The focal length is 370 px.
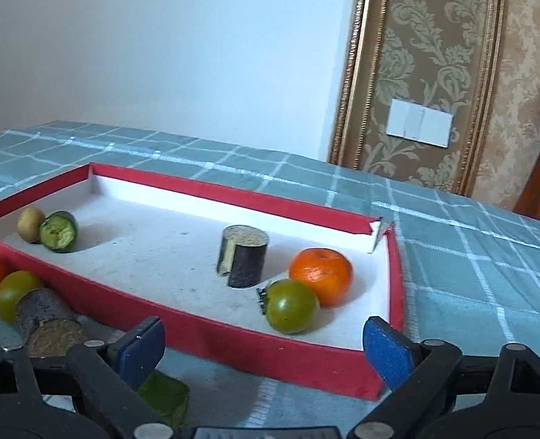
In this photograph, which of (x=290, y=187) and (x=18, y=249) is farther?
(x=290, y=187)

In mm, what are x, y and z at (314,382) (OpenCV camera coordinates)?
(23, 84, 180)

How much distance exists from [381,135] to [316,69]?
22.9cm

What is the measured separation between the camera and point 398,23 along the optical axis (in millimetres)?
757

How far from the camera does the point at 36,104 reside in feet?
2.835

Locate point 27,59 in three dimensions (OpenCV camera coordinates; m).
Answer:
(-0.668, -0.452, 0.813)

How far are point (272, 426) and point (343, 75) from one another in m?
0.782

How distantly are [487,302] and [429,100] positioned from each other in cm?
67.3

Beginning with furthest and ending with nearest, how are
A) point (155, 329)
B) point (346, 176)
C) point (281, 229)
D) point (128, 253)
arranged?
1. point (346, 176)
2. point (281, 229)
3. point (128, 253)
4. point (155, 329)

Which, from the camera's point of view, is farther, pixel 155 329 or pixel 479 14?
pixel 479 14

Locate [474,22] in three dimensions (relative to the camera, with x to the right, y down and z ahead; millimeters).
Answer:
(518, -503, 753)

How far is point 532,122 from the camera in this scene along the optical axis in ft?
2.950

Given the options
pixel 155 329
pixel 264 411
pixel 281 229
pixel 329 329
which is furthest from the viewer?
pixel 281 229

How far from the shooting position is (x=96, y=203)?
35.9cm

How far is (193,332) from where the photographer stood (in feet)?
0.598

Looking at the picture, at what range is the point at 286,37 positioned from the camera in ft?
2.760

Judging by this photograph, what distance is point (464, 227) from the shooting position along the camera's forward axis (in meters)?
0.467

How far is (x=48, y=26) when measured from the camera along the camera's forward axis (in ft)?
2.584

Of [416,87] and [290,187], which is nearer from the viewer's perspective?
[290,187]

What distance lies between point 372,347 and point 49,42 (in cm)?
106.7

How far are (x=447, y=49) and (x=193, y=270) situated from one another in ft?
2.755

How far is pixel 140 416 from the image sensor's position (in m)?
0.059

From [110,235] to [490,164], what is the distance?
3.348ft
